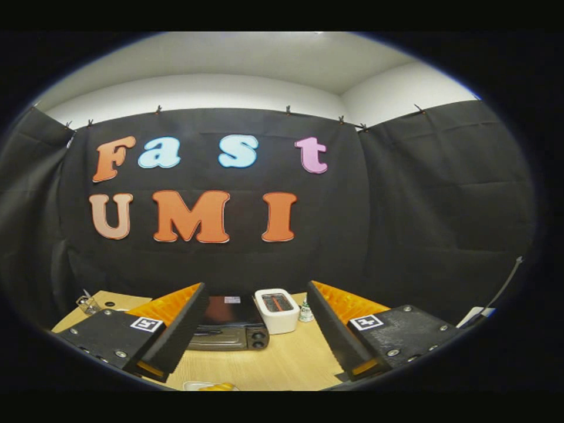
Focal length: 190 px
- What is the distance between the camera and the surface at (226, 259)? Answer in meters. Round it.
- I'd estimate 0.92m.
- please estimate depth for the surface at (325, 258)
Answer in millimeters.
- It's about 1081mm away.
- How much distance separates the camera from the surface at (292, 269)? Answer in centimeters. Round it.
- Looks like 102cm.
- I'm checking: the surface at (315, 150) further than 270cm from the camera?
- no
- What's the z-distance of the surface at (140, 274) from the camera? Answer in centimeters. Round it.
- Estimated at 78cm.
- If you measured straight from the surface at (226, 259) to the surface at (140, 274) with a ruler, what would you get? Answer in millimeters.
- Roughly 507mm in a straight line.
